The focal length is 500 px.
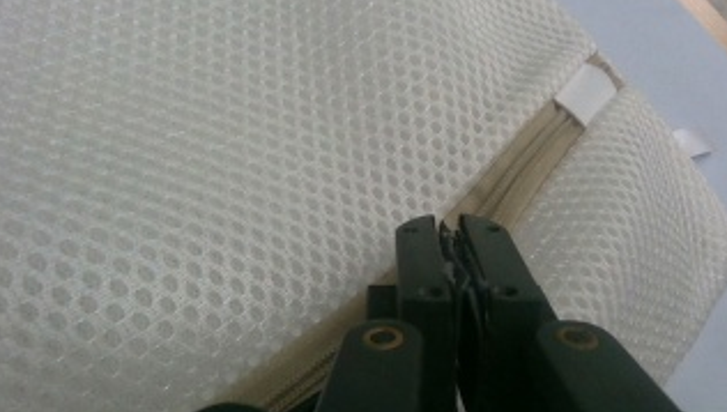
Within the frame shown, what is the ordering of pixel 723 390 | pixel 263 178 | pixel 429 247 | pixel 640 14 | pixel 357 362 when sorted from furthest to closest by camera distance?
pixel 640 14 → pixel 723 390 → pixel 263 178 → pixel 429 247 → pixel 357 362

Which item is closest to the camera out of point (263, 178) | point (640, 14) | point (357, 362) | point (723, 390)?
point (357, 362)

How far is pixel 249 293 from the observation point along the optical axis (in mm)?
102

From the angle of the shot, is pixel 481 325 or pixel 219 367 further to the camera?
pixel 219 367

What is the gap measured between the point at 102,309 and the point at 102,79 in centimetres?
4.9

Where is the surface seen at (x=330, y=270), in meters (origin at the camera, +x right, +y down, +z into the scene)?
(-0.007, 0.013, 0.102)

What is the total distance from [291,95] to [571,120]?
83 millimetres

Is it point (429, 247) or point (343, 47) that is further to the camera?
point (343, 47)

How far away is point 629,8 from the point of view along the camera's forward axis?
18.4cm

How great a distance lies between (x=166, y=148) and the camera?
0.358 ft

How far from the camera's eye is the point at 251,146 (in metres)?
0.12

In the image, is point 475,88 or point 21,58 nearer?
point 21,58

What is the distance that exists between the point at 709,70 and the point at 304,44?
162mm

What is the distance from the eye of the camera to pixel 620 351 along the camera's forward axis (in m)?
0.06

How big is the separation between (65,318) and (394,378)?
6.4cm

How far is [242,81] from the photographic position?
0.12m

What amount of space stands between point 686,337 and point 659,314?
1.4cm

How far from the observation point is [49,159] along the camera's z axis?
10.1 cm

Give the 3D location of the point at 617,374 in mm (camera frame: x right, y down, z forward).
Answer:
(32, 21, 59)

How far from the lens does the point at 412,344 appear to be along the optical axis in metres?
0.07

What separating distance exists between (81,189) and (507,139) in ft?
0.33

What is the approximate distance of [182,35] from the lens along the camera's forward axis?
0.12 m

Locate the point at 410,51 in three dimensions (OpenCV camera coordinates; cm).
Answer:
(1.3, -4.1, 13.4)
